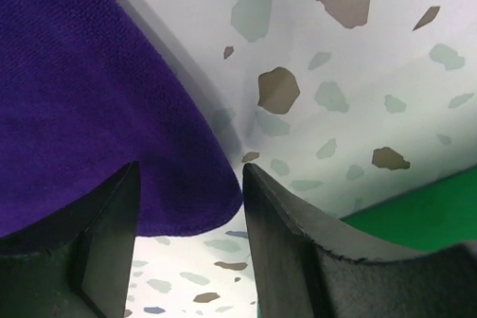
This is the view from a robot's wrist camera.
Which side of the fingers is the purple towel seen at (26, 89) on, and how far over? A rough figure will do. Seen from the wrist camera, the purple towel is offset from the fingertips by 6 cm to the left.
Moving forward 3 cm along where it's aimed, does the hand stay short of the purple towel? no
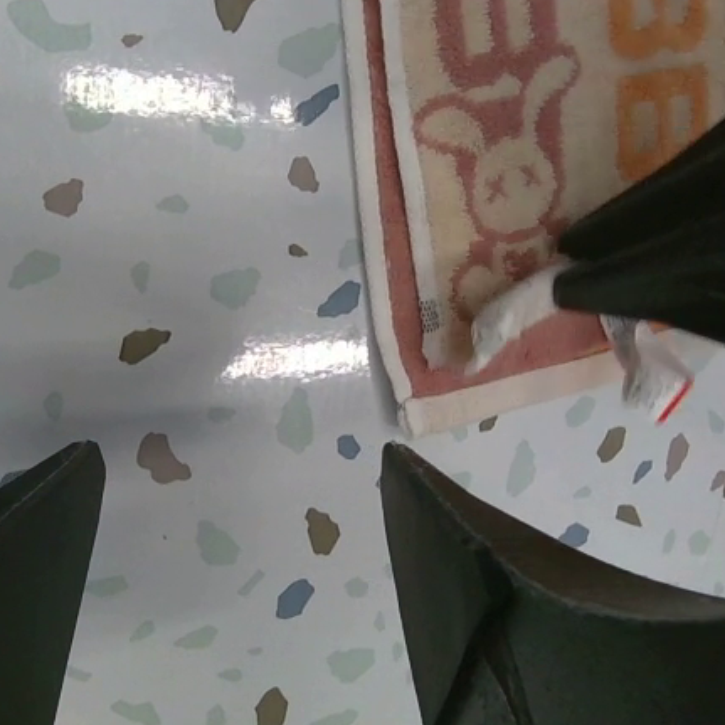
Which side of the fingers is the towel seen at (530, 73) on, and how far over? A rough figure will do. Seen from the wrist camera, the towel is offset from the fingertips by 9 cm to the right.
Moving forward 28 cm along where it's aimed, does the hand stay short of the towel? no
